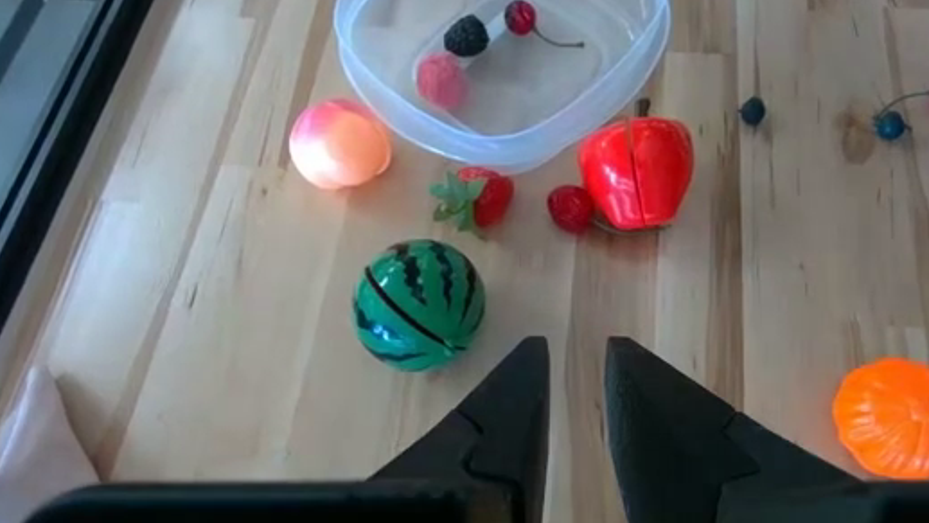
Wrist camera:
Suppose the picture is drawn on a screen starting at its top row. Which shows up first, the peach ball at <338, 144> or the striped green ball at <417, 304>?

the peach ball

Were the strawberry at <477, 200> dragged directly toward the gripper, would it drift right or left in this view?

right

